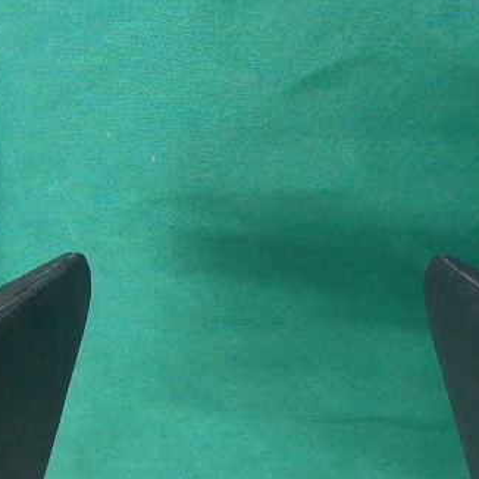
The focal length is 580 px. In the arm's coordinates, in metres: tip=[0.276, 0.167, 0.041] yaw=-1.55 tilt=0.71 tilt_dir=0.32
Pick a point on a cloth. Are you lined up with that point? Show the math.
Cloth: pixel (257, 71)
Where the gripper would land, going straight down: (276, 222)
Offset right in the picture ≈ -0.006 m
Offset up in the picture ≈ 0.048 m
Picture right, in the arm's axes = (cos(yaw), sin(yaw)) = (cos(-1.55), sin(-1.55)) = (0.021, -1.000)
Picture up, in the arm's axes = (-sin(yaw), cos(yaw)) = (1.000, 0.021)
Move = offset right × picture right + offset up × picture up = -0.006 × (0.021, -1.000) + 0.048 × (1.000, 0.021) = (0.048, 0.007) m
New position = tip + move = (0.276, 0.167) + (0.048, 0.007) = (0.324, 0.174) m
Length of the move = √(0.048² + 0.007²) = 0.049 m
Lined up (within 0.02 m)? 0.049 ≥ 0.02, so no
